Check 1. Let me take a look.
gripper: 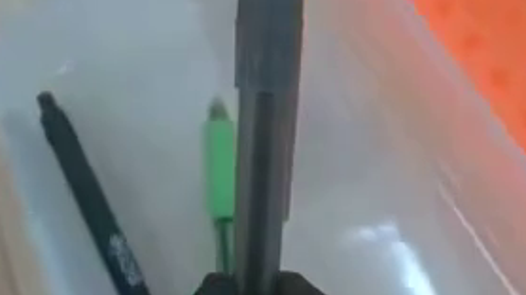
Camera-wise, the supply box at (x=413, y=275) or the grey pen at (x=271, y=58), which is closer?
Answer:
The grey pen.
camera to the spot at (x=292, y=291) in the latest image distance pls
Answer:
9.6 cm.
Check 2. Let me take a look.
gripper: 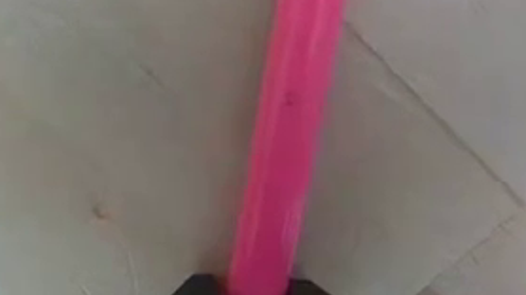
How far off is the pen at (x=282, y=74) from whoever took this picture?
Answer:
9.1 cm.
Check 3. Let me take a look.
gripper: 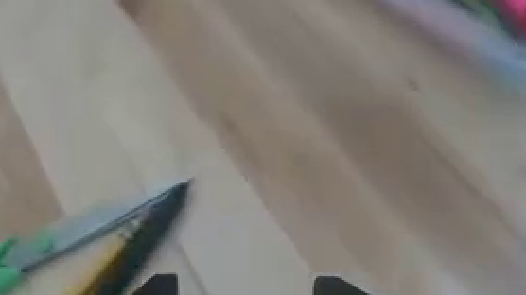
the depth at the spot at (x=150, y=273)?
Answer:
28.1 cm.
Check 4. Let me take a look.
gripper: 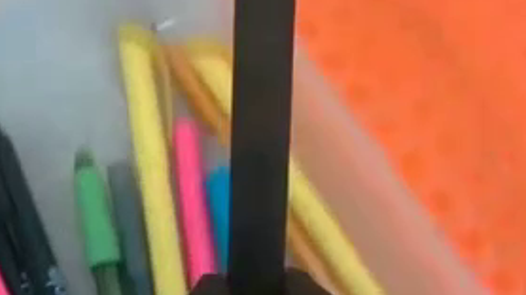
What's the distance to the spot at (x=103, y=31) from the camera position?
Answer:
24.9 cm.
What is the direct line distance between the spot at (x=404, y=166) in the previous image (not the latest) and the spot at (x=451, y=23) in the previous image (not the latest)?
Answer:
6.7 cm.
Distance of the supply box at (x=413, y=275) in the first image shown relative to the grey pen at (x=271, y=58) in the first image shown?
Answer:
12.5 cm.
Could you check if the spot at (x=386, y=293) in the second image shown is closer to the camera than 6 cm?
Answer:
Nope.
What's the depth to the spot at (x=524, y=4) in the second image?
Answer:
9.6 cm.
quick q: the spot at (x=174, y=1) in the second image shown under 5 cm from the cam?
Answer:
Nope.
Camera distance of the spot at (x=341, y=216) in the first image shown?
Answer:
20.9 cm.
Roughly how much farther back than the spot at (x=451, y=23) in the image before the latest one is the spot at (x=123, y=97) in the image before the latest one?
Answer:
5.4 cm.
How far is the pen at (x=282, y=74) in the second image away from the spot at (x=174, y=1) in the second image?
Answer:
2.0 cm.
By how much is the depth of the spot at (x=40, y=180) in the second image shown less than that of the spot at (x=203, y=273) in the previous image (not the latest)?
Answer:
17.8 cm.
